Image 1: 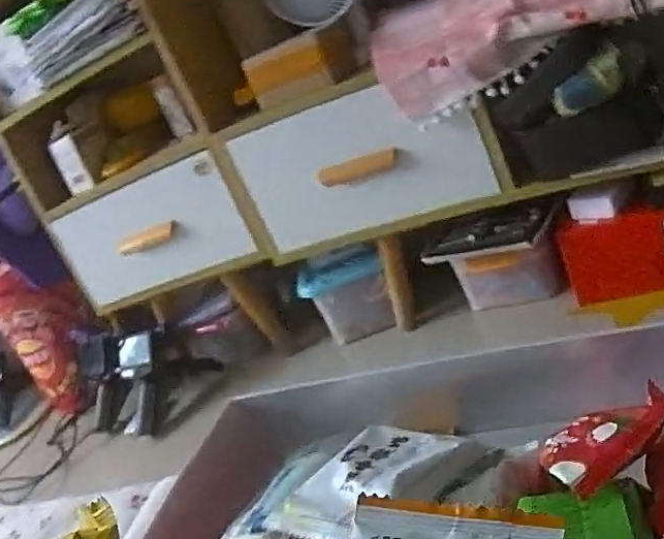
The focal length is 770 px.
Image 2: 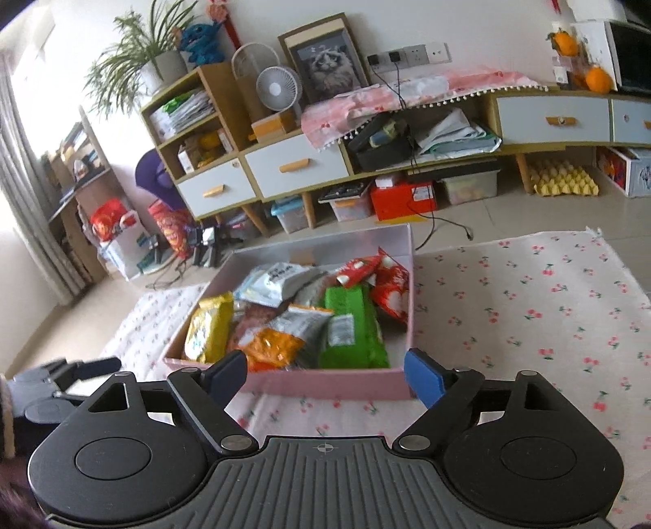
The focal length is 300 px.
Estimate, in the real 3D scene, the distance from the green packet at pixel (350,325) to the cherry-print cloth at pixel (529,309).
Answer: About 0.17 m.
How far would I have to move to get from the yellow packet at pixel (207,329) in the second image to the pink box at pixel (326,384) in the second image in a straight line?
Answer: About 0.14 m.
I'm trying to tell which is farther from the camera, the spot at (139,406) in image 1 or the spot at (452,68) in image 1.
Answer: The spot at (139,406) in image 1.
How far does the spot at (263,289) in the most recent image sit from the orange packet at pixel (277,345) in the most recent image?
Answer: About 0.11 m.
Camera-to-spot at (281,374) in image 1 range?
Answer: About 1.30 m.
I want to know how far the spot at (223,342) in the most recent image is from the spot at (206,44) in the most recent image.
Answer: About 1.31 m.
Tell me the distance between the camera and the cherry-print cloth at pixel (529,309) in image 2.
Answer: About 0.24 m.
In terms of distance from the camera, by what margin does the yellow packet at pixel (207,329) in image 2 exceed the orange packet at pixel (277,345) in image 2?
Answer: About 0.06 m.
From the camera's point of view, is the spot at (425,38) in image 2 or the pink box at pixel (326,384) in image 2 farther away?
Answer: The spot at (425,38) in image 2.
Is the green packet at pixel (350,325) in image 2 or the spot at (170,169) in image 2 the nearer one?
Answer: The green packet at pixel (350,325) in image 2.
